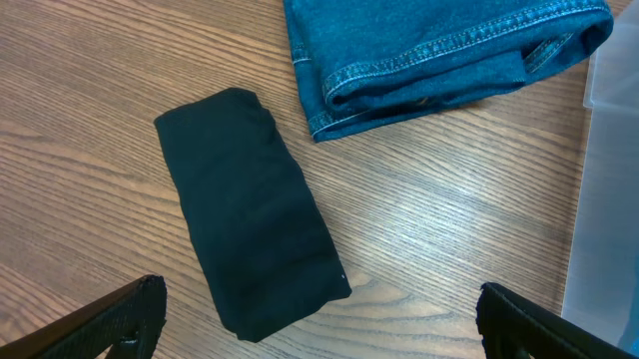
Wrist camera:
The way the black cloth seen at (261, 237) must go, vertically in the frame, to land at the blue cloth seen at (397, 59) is up.
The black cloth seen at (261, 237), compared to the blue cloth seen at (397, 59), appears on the left side in the image.
